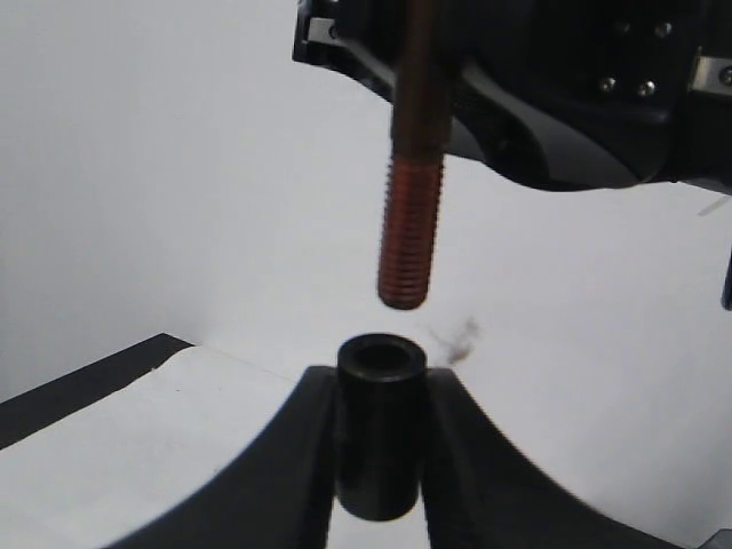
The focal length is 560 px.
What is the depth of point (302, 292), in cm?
79.2
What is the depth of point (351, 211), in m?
0.73
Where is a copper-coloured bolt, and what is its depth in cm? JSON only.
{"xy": [411, 195], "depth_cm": 9.2}
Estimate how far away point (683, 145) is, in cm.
13.2
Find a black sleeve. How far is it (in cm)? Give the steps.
Pixel: (380, 439)
Opposite edges: (381, 521), (384, 334)
Size in pixels = sqrt((384 - 381)**2 + (521 - 334)**2) = 187 px
Actual size ~ 3.6 cm
Distance = focal length * actual size / size in pixels = 560 * 3.6 / 187 = 10.8 cm
